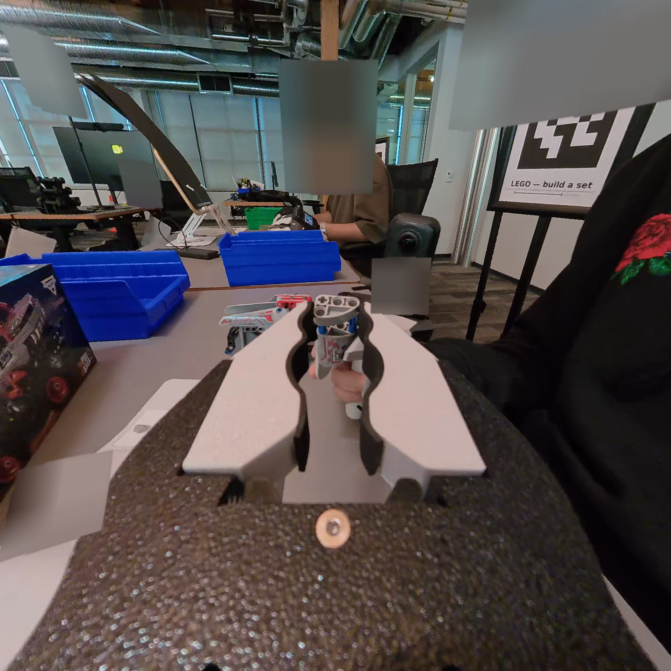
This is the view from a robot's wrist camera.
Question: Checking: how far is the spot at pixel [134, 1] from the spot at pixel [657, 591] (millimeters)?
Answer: The distance is about 6214 mm.

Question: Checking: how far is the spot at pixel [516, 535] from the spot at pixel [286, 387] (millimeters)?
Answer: The distance is about 62 mm.

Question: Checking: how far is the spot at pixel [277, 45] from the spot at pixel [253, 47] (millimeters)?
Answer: The distance is about 430 mm.

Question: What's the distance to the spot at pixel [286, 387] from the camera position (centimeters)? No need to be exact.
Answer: 8 cm.

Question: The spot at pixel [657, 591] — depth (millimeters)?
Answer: The camera is 175 mm from the spot at pixel [657, 591].

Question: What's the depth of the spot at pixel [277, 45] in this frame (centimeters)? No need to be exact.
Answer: It's 414 cm away.

